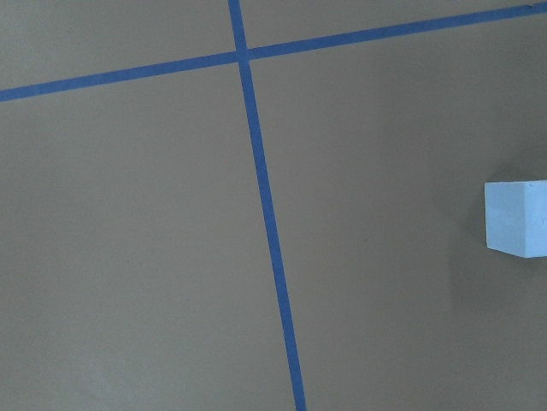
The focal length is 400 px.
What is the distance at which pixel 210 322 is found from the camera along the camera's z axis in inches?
14.44

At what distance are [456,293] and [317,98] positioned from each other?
0.728 ft

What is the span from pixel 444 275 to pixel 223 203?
0.704 feet

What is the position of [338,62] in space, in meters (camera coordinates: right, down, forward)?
(0.059, -0.130, 0.357)

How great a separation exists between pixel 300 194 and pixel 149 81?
0.554 feet

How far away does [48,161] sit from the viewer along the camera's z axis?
0.357 metres

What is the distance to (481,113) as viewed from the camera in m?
0.362

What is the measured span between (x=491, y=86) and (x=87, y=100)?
36.5cm

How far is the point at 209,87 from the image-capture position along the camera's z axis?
35.6 cm

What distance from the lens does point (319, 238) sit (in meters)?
0.365

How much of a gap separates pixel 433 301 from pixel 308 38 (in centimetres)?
26.7

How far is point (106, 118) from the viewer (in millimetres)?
356

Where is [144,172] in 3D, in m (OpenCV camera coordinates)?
(-0.117, -0.031, 0.359)

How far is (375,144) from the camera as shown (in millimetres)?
361

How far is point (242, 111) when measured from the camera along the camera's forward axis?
358 mm

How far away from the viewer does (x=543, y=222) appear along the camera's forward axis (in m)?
0.305

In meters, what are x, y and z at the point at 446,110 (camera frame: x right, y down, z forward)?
(0.157, -0.088, 0.361)

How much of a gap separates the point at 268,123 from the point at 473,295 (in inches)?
9.78
